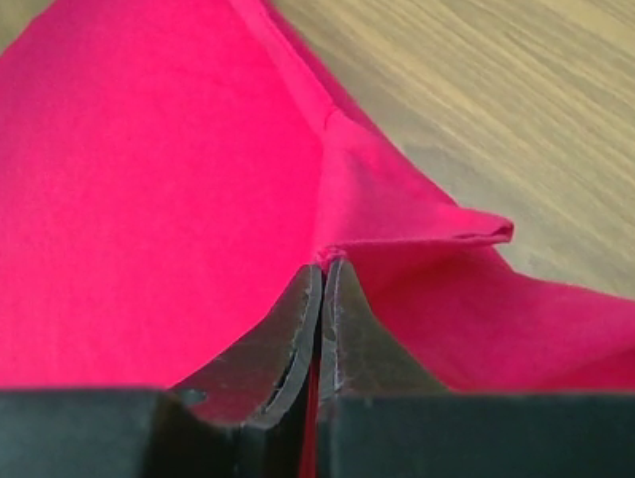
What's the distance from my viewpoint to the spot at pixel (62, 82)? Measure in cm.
approx. 57.6 cm
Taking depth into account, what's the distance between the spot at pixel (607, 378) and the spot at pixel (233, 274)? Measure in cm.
approx. 23.7 cm
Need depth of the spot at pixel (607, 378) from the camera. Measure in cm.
approx. 27.4 cm
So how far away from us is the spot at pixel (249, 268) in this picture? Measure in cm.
approx. 41.5 cm
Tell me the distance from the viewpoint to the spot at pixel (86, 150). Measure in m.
approx. 0.527 m
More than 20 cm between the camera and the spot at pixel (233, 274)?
yes
